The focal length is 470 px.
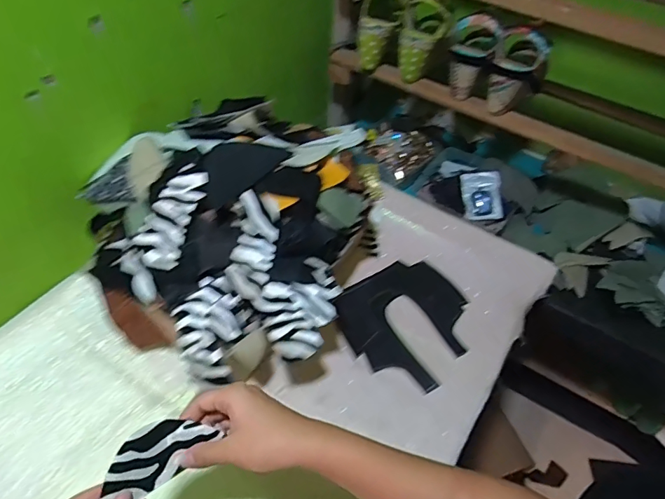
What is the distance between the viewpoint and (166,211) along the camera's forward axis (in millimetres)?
538

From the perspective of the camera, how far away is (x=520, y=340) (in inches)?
27.44

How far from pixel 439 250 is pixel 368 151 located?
1.083 feet

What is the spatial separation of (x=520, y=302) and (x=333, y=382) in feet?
1.04

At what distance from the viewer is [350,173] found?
634 mm

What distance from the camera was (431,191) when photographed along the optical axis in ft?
3.18

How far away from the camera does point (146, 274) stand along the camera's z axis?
550mm

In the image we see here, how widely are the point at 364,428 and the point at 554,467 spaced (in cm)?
100.1

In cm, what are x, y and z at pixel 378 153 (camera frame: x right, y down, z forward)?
(9.9, -20.6, 101.3)

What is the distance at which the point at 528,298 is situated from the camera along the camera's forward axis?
72.9cm

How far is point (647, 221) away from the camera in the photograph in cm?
102.2

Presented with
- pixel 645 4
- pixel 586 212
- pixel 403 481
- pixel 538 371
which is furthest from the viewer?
pixel 538 371

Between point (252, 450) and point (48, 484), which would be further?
point (48, 484)

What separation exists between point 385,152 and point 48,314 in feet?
2.27

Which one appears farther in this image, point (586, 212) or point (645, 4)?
point (586, 212)

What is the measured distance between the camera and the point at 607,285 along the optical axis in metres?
0.90

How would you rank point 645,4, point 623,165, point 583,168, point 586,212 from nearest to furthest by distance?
point 645,4 → point 623,165 → point 586,212 → point 583,168

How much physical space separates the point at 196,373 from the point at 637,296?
2.618ft

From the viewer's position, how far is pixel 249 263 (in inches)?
21.55

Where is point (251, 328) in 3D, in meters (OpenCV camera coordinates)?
(-0.098, 0.094, 0.562)

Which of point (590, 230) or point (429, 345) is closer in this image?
point (429, 345)

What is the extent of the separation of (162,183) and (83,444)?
331 mm

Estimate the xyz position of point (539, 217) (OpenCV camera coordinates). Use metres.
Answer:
(0.421, -0.065, 0.964)
